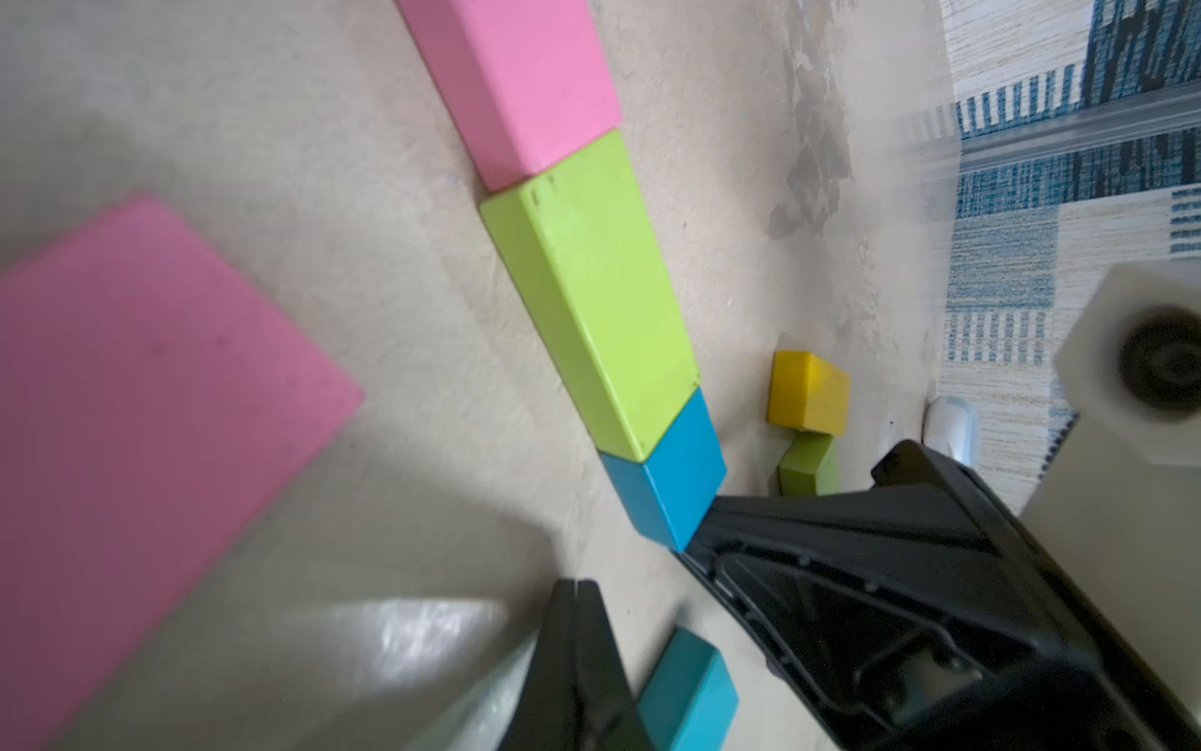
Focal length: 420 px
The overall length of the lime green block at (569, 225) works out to 6 cm.
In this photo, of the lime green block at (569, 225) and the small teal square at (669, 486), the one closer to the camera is the lime green block.
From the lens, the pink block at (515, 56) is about 6 cm away.
